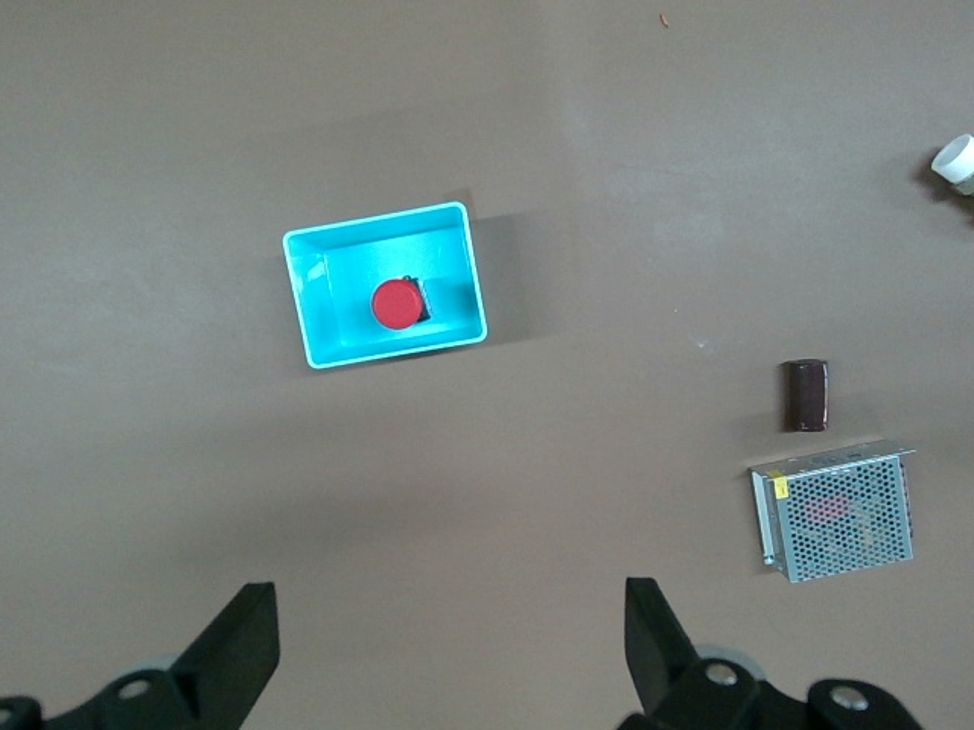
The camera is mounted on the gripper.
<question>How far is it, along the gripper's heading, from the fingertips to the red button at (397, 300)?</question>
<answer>29.5 cm.</answer>
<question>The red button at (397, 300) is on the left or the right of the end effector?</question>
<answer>Left.</answer>
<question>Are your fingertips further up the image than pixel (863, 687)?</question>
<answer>Yes.</answer>
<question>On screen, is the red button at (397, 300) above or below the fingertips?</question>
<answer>Above.</answer>
